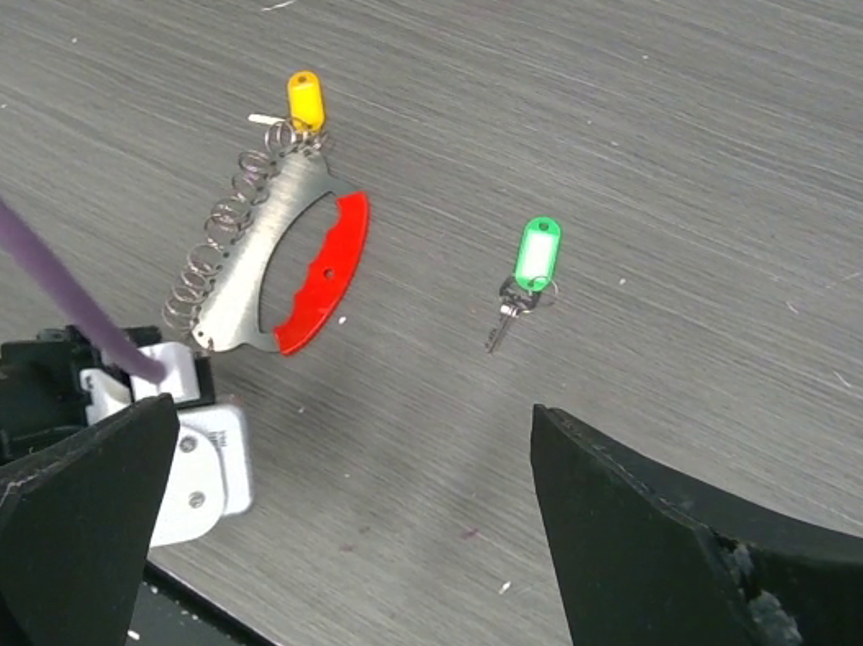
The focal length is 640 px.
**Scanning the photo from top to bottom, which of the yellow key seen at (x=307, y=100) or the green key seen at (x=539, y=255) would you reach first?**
the yellow key

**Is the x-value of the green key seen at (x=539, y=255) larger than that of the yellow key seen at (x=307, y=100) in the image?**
yes

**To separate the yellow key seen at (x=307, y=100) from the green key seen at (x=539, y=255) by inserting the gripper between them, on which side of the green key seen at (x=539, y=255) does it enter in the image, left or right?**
left

